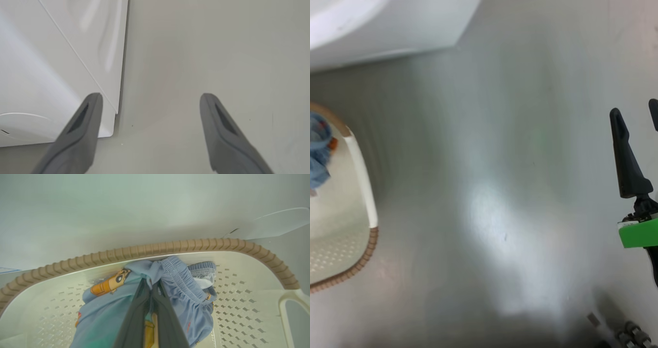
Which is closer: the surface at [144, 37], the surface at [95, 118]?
the surface at [95, 118]
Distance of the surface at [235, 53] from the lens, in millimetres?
approx. 436 millimeters
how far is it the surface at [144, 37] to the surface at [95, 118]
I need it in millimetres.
approx. 433 millimeters
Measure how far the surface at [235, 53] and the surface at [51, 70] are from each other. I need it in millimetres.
approx. 318 millimeters
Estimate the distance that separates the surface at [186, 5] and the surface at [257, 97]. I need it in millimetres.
approx. 266 millimeters
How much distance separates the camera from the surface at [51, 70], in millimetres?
approx. 240 millimeters
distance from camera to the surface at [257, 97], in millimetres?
approx. 380 millimeters
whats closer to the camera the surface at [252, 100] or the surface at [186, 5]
the surface at [252, 100]
